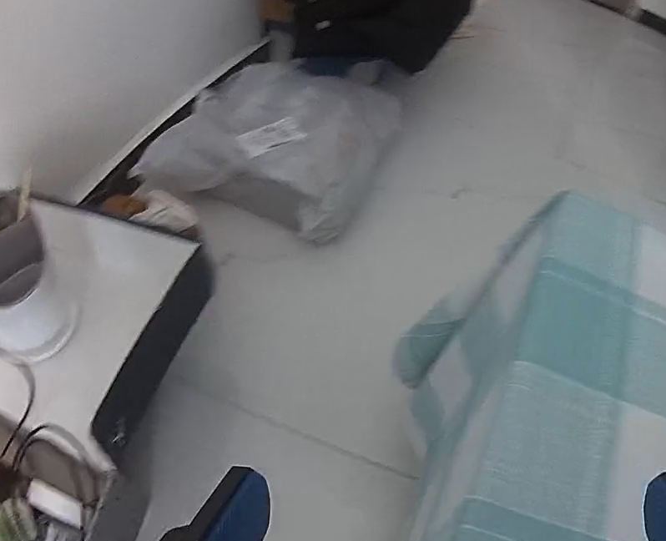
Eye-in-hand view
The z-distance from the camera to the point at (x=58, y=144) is 0.703 m.
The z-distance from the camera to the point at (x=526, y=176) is 0.988 m.
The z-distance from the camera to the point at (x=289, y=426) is 0.642 m.
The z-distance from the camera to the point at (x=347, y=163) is 0.806 m.
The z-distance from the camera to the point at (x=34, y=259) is 0.502 m.
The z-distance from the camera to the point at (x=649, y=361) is 0.225 m.
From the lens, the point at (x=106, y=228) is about 0.612 m away.
